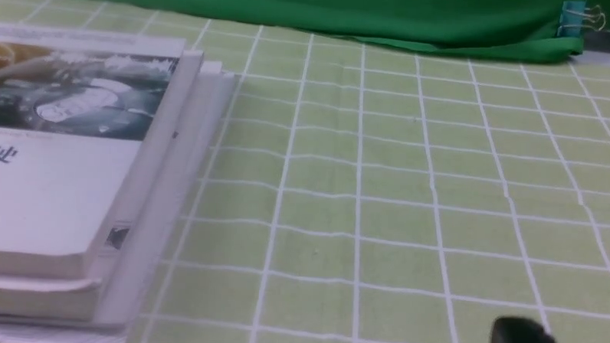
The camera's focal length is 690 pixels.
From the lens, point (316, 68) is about 22.0 inches away.
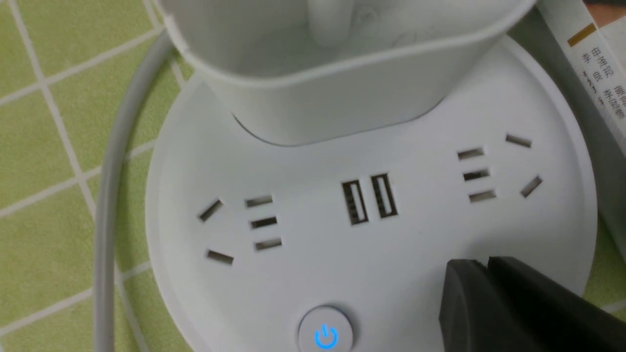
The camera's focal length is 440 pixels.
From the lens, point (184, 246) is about 5.0 inches away.
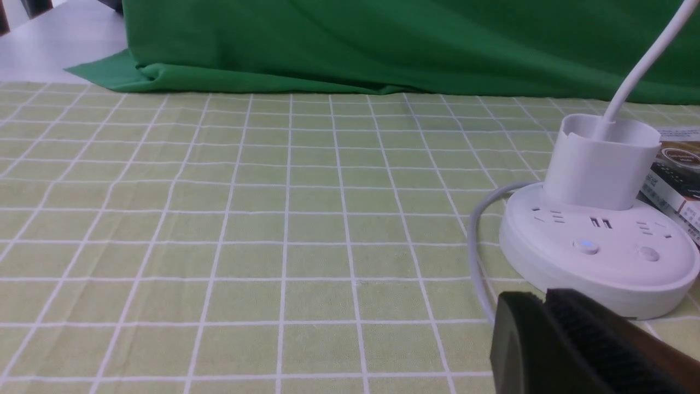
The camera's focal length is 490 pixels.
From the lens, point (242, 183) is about 17.2 inches away.
